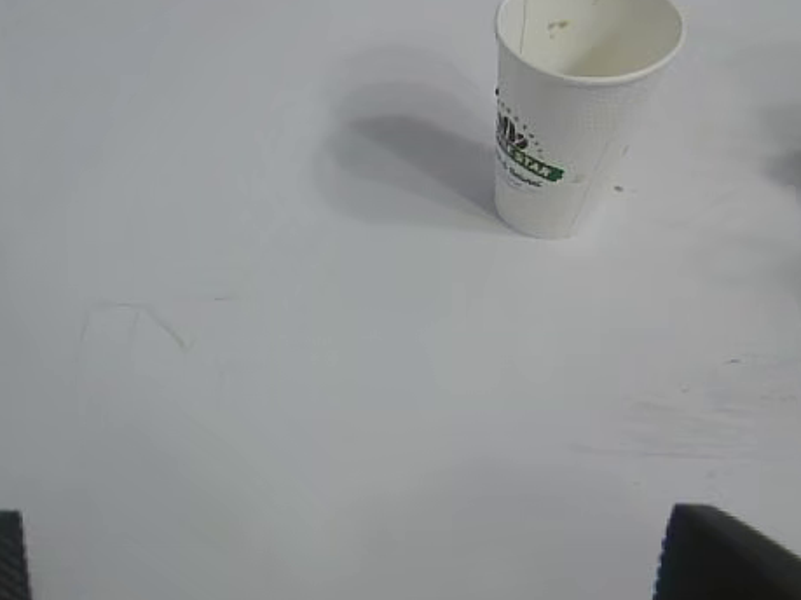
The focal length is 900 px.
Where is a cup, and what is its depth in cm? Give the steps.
Pixel: (587, 37)
Edges: (499, 65), (631, 132)
Size in the image = √((631 − 499)² + (132 − 65)²) = 148 px
Physical size ≈ 6.8 cm
Depth = focal length × physical size ÷ size in the image = 900 × 6.8 ÷ 148 = 41.4 cm
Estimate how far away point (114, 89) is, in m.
0.56
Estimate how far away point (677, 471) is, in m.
0.40
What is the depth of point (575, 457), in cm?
40.0
